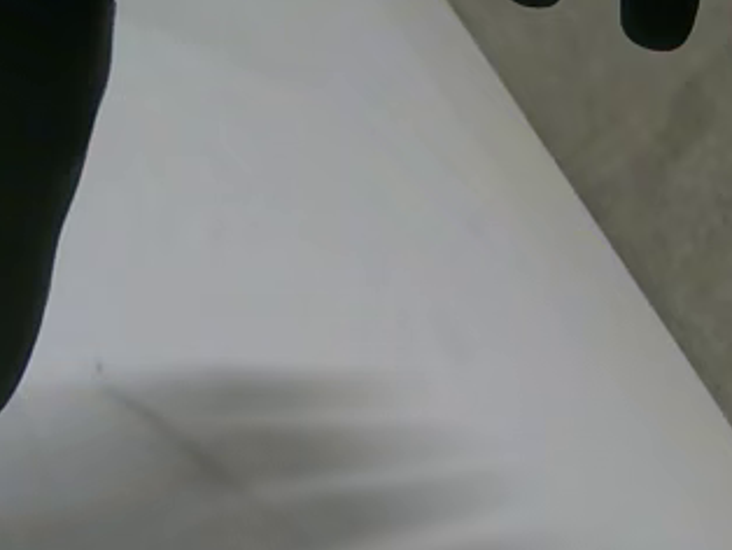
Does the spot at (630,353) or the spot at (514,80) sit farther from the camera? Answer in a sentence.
Checking the spot at (630,353) against the spot at (514,80), the farther from the camera turns out to be the spot at (514,80).
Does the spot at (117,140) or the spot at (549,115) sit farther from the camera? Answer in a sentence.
Checking the spot at (117,140) against the spot at (549,115), the farther from the camera turns out to be the spot at (549,115).
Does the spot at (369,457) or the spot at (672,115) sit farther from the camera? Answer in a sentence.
Checking the spot at (369,457) against the spot at (672,115), the farther from the camera turns out to be the spot at (672,115).
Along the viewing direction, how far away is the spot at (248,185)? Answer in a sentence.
The spot at (248,185) appears at a camera distance of 0.333 metres.
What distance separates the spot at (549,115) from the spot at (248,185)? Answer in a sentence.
The straight-line distance between the spot at (549,115) and the spot at (248,185) is 0.467 metres.
